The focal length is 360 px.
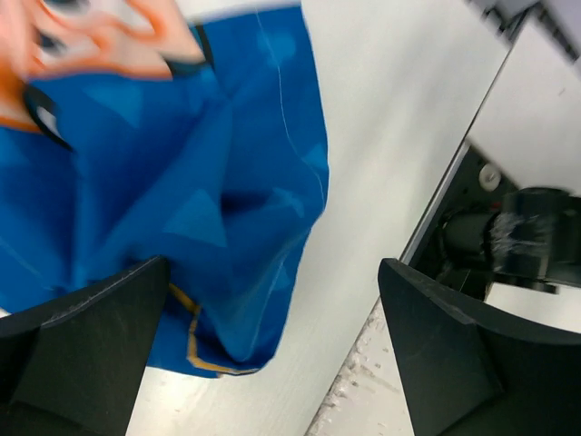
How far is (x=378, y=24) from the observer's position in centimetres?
35.7

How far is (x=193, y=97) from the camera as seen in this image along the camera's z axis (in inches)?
10.55

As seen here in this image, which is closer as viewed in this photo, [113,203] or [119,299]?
[119,299]

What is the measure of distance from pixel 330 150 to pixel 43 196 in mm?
237

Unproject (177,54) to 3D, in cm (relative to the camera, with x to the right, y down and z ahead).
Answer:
(-8.3, -12.8, 26.8)

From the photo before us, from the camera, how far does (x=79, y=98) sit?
8.86 inches

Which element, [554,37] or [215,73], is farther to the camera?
[554,37]

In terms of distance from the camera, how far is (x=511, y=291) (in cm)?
41.8

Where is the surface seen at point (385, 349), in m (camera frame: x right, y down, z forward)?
(0.101, 0.128, 0.362)

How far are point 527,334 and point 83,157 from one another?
24.1cm

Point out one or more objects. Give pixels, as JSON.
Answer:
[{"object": "placemat", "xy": [228, 182]}]

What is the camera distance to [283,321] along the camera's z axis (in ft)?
1.00

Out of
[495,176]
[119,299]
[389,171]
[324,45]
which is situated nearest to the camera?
[119,299]

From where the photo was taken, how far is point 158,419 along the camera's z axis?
0.948 feet

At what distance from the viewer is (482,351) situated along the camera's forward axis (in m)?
0.07

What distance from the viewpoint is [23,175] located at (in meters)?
0.24

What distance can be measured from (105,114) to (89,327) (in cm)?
17.8

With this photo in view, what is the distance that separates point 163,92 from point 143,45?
0.129 ft
